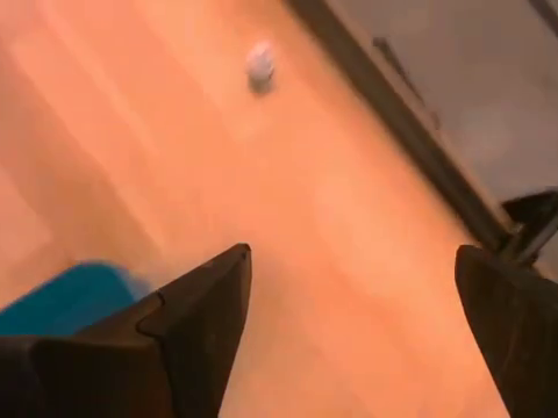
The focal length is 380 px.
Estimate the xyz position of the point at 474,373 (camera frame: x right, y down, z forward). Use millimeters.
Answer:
(150, 126, 274)

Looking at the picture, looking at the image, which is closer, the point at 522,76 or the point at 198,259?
the point at 198,259

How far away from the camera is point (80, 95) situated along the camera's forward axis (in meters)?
0.282

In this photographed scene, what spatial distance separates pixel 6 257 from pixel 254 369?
178mm

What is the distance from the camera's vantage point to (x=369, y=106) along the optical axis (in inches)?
11.79

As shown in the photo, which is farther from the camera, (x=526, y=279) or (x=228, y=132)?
(x=228, y=132)

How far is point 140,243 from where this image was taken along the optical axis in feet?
0.882

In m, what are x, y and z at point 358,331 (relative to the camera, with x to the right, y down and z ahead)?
(0.059, 0.090, 0.272)

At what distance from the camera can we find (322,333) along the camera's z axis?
270 millimetres

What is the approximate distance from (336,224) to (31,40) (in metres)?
0.257

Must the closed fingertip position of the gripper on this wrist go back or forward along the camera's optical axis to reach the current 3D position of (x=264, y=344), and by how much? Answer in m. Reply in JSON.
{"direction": "forward", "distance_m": 0.158}

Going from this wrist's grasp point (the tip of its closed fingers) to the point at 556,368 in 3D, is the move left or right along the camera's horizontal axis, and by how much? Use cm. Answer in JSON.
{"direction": "right", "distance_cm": 2.9}

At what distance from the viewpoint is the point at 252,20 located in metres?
0.303

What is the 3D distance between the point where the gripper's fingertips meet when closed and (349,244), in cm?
17.8

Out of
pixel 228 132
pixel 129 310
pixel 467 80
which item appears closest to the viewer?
pixel 129 310

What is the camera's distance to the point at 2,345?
41 millimetres

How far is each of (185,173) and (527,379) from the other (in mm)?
247

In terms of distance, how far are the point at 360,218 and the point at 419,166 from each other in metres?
0.065

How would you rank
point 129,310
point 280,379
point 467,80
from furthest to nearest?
1. point 467,80
2. point 280,379
3. point 129,310

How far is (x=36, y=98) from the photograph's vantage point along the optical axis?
0.279 meters

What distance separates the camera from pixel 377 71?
0.945 ft

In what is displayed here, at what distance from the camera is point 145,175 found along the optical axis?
0.909 feet

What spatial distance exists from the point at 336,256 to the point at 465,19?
1.351 metres

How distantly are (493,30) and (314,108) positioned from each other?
133.5cm

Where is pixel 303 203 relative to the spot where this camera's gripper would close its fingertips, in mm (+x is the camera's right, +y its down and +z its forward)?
(-1, -23, 176)

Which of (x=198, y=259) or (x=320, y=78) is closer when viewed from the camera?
(x=198, y=259)

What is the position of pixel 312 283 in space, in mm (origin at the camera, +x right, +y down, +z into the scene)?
(25, 55, 275)
